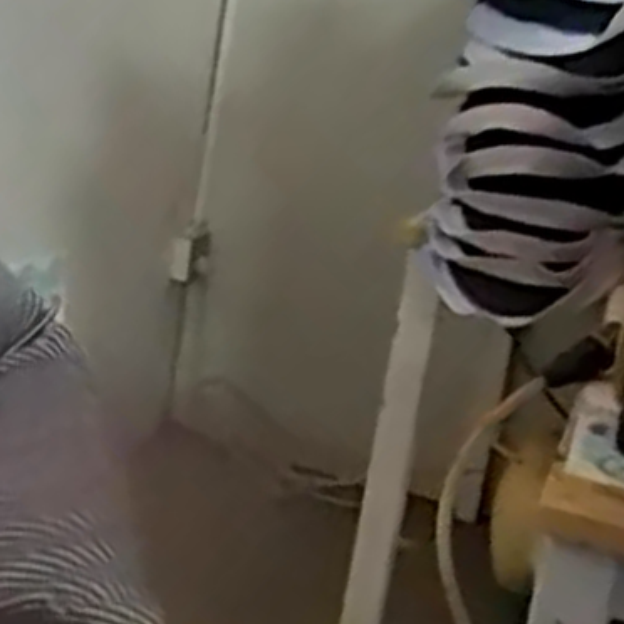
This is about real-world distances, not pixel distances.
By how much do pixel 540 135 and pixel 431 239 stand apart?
0.169 meters

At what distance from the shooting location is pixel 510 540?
2079 mm

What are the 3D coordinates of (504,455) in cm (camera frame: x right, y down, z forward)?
(30.8, 23.2, 207.6)

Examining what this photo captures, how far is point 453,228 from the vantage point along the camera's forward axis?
1231 millimetres

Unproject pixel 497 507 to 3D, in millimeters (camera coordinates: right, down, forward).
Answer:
(301, 321, 2105)

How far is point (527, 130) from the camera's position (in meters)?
1.155

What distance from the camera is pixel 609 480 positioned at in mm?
746

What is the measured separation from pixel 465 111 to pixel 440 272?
0.521 feet

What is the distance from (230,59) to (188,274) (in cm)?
43.0

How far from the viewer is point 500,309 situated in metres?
1.196

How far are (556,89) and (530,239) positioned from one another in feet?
0.472

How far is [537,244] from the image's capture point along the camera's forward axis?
119.0cm

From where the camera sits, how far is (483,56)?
1211 millimetres

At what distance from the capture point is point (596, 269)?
122.3 cm

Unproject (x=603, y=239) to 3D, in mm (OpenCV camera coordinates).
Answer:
(271, -69, 1209)

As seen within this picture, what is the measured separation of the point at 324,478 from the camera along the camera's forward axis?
2420 mm
